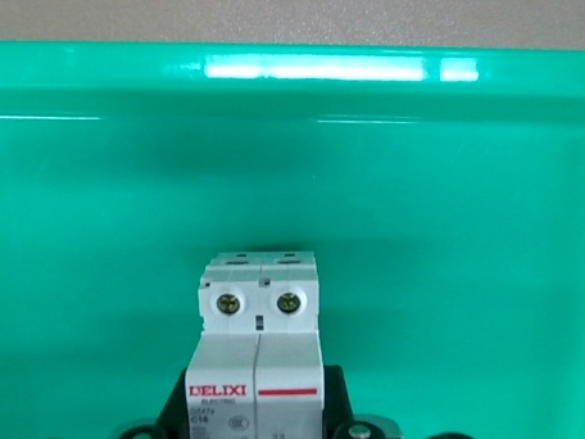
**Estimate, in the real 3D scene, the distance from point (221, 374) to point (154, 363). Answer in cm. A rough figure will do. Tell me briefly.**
Estimated: 9 cm.

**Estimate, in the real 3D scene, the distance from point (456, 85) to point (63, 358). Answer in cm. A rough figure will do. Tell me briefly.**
Estimated: 19 cm.

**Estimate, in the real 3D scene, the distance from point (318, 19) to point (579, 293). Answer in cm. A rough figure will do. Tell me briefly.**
Estimated: 15 cm.

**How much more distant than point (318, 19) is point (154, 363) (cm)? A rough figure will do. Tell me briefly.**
About 3 cm.

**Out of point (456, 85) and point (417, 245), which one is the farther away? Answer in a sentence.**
That would be point (417, 245).

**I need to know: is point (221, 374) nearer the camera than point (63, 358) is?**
yes

